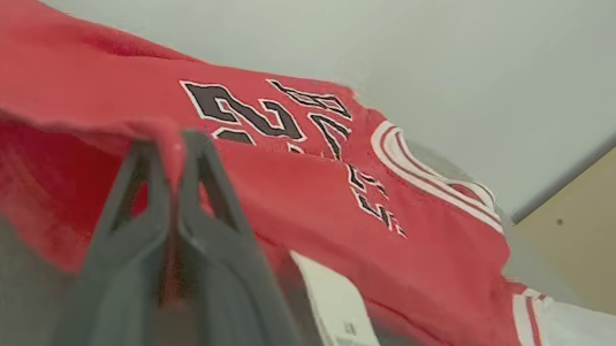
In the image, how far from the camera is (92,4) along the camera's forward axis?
484 mm

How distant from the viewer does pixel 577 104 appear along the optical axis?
3.879 ft

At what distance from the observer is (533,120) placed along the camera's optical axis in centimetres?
113.6

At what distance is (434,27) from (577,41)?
0.339 meters

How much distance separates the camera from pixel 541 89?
106.0 cm

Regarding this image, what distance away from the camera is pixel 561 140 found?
1.269 meters

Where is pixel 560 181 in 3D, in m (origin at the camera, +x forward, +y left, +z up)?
(1.434, -0.550, -0.013)

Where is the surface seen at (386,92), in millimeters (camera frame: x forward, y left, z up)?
(832, -106, 115)

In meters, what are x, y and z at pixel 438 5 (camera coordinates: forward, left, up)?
(0.758, -0.161, 0.216)

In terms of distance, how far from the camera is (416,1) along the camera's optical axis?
732 mm

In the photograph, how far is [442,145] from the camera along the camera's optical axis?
40.40 inches

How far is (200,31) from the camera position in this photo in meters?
0.579

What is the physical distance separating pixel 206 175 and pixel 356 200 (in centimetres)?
15.8

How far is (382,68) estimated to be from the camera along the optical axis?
0.793 m
